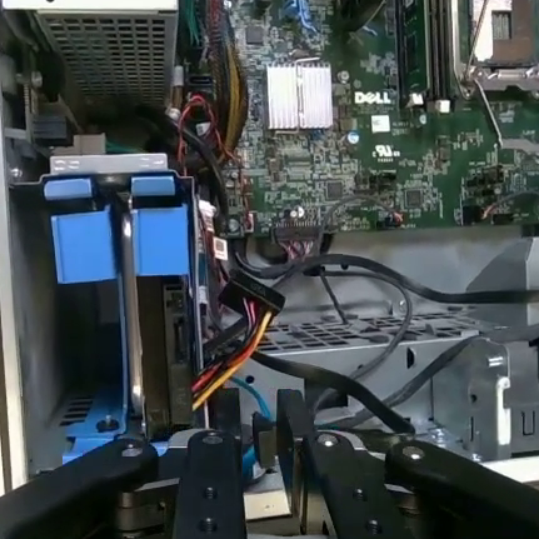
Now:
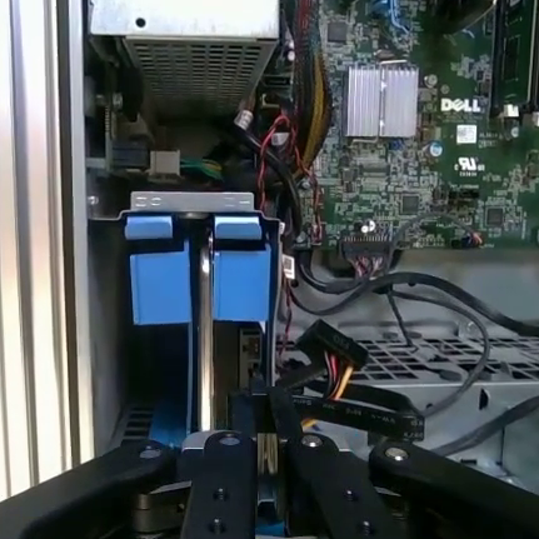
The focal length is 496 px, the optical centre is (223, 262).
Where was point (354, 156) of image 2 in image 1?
[279, 148]
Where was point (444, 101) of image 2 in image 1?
[357, 95]
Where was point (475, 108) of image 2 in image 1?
[386, 100]
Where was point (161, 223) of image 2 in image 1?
[80, 183]
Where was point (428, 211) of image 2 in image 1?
[352, 196]
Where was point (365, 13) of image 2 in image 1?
[279, 17]
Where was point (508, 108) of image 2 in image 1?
[413, 96]
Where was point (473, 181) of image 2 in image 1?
[390, 166]
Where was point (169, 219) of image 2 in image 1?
[88, 181]
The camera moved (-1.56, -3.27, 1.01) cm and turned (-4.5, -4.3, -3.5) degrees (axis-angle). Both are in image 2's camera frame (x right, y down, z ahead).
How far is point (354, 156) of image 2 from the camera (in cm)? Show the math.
Same point in image 1: (279, 148)
Lens distortion: small
Corrected for the turn = (279, 148) rotated by (4.5, 4.3, 3.5) degrees = (327, 109)
Disparity in y = 109 - 156 = -47 px
Pixels from centre = 109 - 262 = -153 px
Depth = (focal length · move down - pixels from centre · move ahead) / disparity = (496 · (-3.27) - (-153) · 1.01) / (-47) = (-1621.92 - (-154.53)) / (-47) = -1467.39 / (-47) = 31.2 cm
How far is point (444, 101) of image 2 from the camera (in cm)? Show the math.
Same point in image 1: (357, 95)
Lens distortion: small
Corrected for the turn = (357, 95) rotated by (4.5, 4.3, 3.5) degrees = (414, 56)
Disparity in y = 56 - 101 = -45 px
Pixels from centre = 56 - 262 = -206 px
Depth = (focal length · move down - pixels from centre · move ahead) / disparity = (496 · (-3.27) - (-206) · 1.01) / (-45) = (-1621.92 - (-208.06)) / (-45) = -1413.86 / (-45) = 31.4 cm
